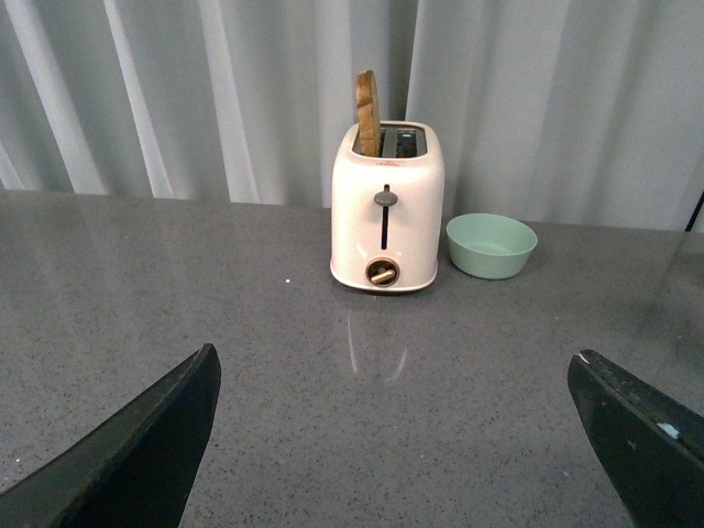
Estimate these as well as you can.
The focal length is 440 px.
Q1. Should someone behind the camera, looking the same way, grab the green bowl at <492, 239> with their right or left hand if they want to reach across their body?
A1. left

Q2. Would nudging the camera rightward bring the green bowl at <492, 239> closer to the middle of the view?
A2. yes

